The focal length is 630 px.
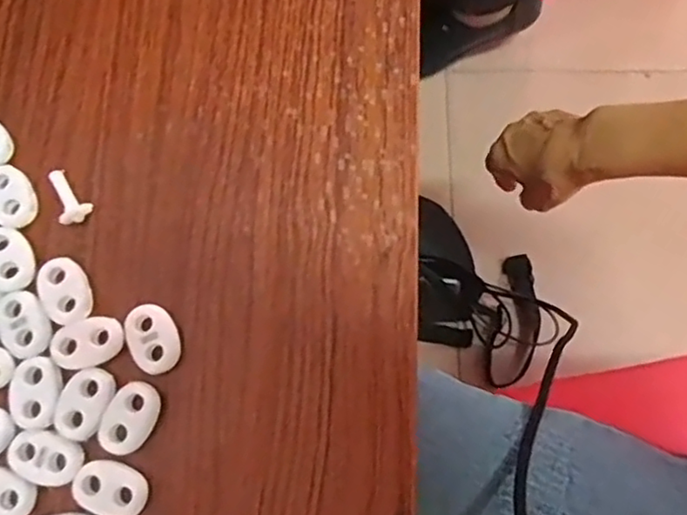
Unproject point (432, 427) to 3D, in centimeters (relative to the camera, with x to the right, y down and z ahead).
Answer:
(4.3, 8.2, 30.6)

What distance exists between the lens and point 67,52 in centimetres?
23.7

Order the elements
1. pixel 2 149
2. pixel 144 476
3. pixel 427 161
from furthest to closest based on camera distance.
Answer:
pixel 427 161 > pixel 2 149 > pixel 144 476

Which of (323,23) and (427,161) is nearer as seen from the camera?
(323,23)

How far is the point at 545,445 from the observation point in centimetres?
31.9

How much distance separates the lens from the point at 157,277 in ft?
0.70

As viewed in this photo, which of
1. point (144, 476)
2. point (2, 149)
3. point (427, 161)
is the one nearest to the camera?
point (144, 476)

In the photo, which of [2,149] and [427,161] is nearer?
[2,149]

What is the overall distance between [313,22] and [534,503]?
238 millimetres

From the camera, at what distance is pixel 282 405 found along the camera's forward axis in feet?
0.67

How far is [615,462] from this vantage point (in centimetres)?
31.5

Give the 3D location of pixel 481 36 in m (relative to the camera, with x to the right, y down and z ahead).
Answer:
(0.160, -0.257, 0.736)

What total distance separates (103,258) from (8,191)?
1.61 inches

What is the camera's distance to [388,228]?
0.722ft

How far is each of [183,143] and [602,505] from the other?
25.4 cm

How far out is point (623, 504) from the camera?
0.995 feet

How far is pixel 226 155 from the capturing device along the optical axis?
225mm

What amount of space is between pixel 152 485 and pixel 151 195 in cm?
9.6

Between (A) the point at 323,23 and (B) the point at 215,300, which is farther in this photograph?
(A) the point at 323,23

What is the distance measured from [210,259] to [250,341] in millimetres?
31

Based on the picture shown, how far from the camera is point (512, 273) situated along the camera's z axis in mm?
737

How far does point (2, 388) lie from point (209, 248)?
0.258 feet

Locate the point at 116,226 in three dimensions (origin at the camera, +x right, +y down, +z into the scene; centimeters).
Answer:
(-7.8, -1.1, 21.9)
